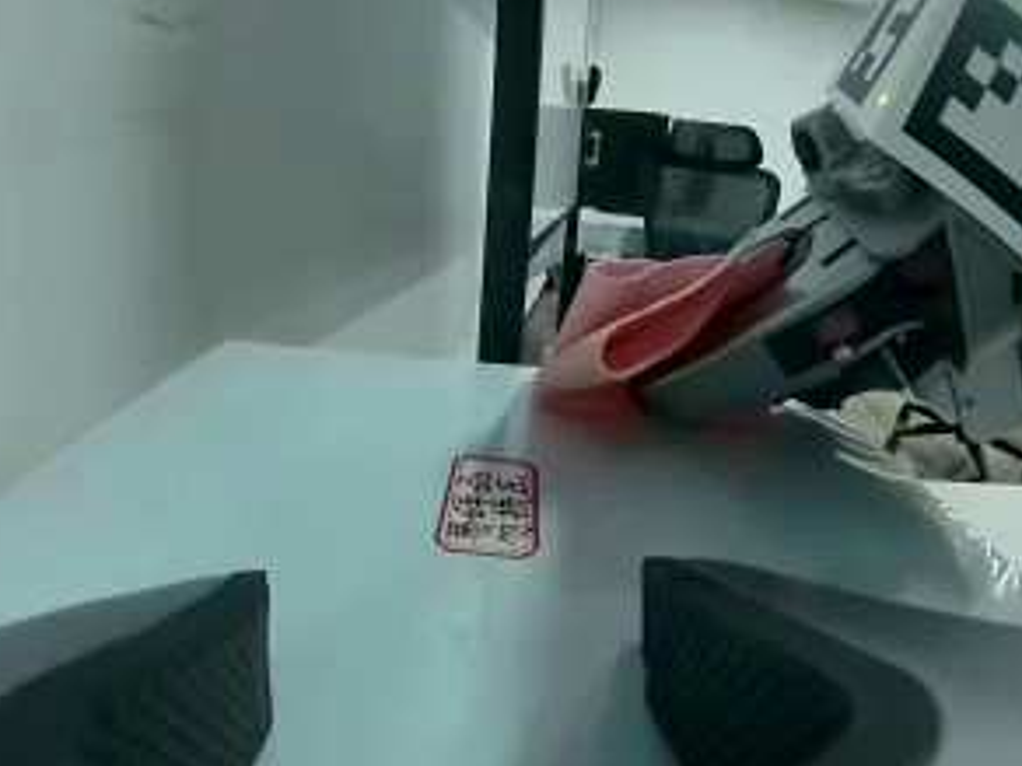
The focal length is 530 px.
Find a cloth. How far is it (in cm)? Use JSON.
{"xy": [631, 320], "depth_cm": 18.0}
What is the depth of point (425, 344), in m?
1.217
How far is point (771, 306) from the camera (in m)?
0.166
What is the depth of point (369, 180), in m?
0.831
